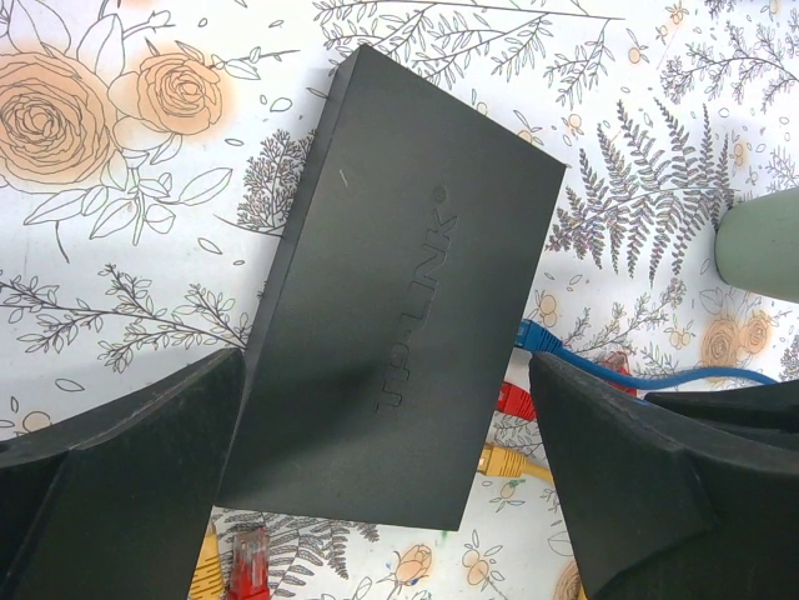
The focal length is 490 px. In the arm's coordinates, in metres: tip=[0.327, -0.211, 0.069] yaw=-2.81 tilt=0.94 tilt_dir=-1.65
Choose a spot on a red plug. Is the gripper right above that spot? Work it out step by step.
Red plug: pixel (251, 546)
Where the gripper would land: (354, 353)
Error right in the image ≈ -0.030 m
Error up in the image ≈ -0.074 m
Image right, in the arm's axes = (cos(yaw), sin(yaw)) = (cos(-2.81), sin(-2.81)) = (-0.946, -0.326)
Image up, in the arm's axes = (-sin(yaw), cos(yaw)) = (0.326, -0.946)
Move = error right · image right + error up · image up = -0.030 · (-0.946, -0.326) + (-0.074) · (0.326, -0.946) = (0.004, 0.080) m
New position = tip + move = (0.327, -0.211) + (0.004, 0.080) = (0.331, -0.131) m
Distance to move = √(0.004² + 0.080²) = 0.080 m
Lined up (within 0.02 m)? 0.080 ≥ 0.02, so no
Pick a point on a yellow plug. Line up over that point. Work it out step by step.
Yellow plug: pixel (501, 461)
Where the gripper would land: (354, 353)
Error right in the image ≈ 0.074 m
Error up in the image ≈ -0.053 m
Image right, in the arm's axes = (cos(yaw), sin(yaw)) = (cos(-2.81), sin(-2.81)) = (-0.946, -0.326)
Image up, in the arm's axes = (-sin(yaw), cos(yaw)) = (0.326, -0.946)
Move = error right · image right + error up · image up = 0.074 · (-0.946, -0.326) + (-0.053) · (0.326, -0.946) = (-0.087, 0.026) m
New position = tip + move = (0.327, -0.211) + (-0.087, 0.026) = (0.240, -0.185) m
Distance to move = √((-0.087)² + 0.026²) = 0.091 m
Lined up to begin with (within 0.02 m)? 0.091 ≥ 0.02, so no
